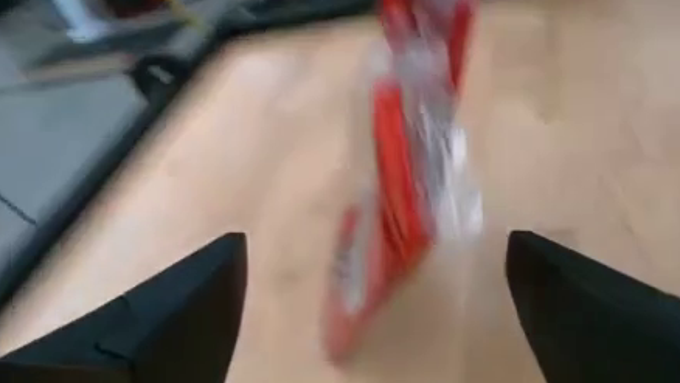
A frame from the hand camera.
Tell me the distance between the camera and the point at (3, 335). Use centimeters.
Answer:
~32.6 centimeters
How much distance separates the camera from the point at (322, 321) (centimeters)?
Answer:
~25.3 centimeters
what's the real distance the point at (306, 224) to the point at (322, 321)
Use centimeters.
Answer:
~7.4 centimeters
